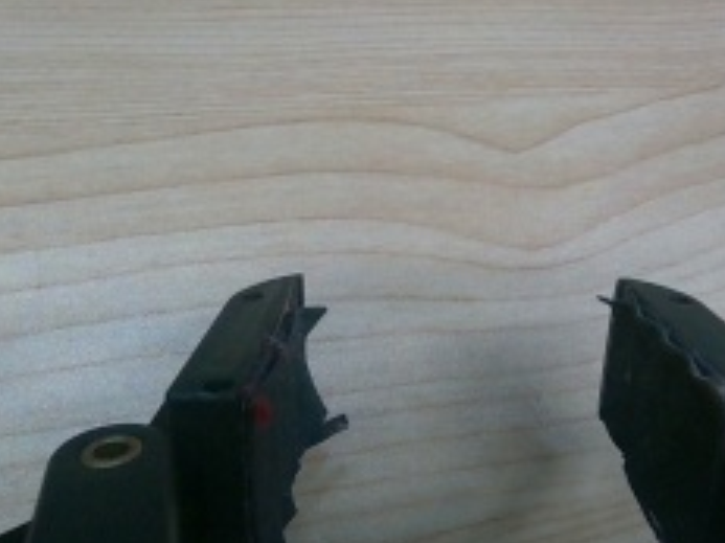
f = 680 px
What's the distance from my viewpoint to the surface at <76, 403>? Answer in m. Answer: 0.115m
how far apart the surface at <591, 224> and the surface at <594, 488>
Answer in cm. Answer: 5.5cm
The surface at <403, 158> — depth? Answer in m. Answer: 0.146m
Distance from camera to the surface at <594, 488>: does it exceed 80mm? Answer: yes
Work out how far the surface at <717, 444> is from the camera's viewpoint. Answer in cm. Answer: 6.8cm
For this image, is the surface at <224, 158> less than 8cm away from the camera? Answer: no
